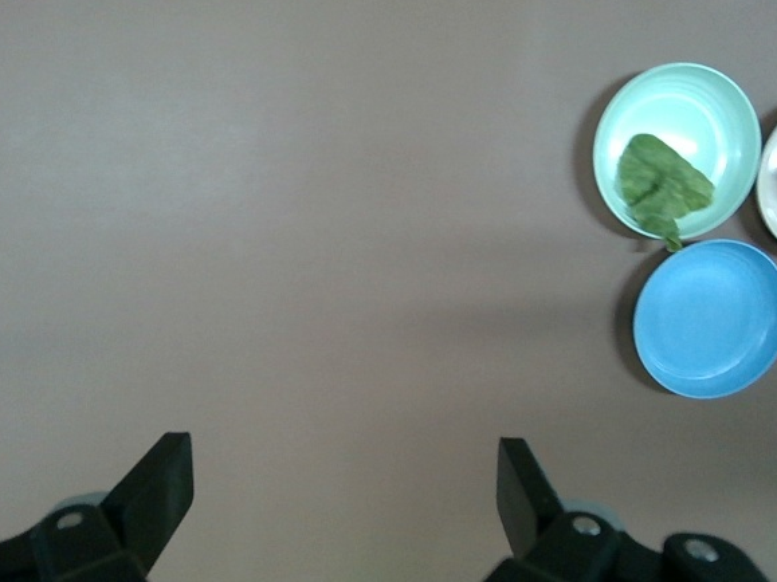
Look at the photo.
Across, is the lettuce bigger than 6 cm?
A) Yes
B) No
A) Yes
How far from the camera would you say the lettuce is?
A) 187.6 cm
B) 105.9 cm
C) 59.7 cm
C) 59.7 cm
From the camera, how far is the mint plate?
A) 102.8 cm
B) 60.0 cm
B) 60.0 cm
